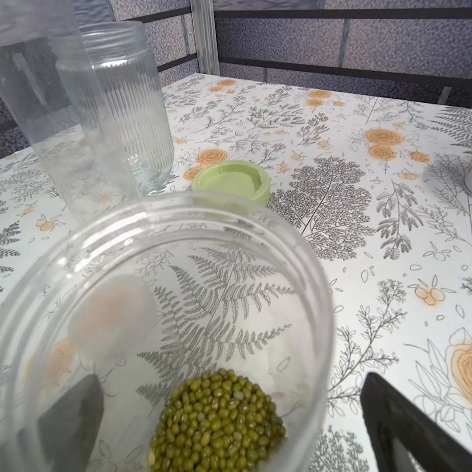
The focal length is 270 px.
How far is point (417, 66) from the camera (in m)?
0.455
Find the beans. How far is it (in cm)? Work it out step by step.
Pixel: (218, 417)
Edge pixels: (159, 420), (282, 420)
Apparent size = 282 − 159 = 123 px
Actual size ≈ 6.0 cm
Depth = focal length × actual size ÷ apparent size = 270 × 6.0 ÷ 123 = 13.2 cm
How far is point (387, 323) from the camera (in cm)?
16.9
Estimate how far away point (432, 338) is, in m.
0.160
